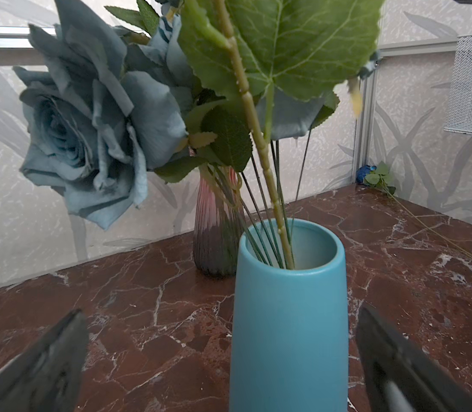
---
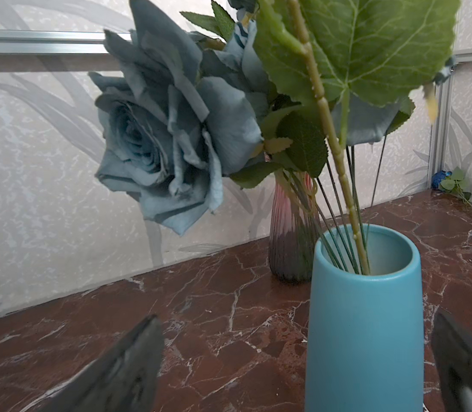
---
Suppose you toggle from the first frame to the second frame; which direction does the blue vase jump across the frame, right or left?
right
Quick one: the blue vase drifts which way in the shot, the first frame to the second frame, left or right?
right
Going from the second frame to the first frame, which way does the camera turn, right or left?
right
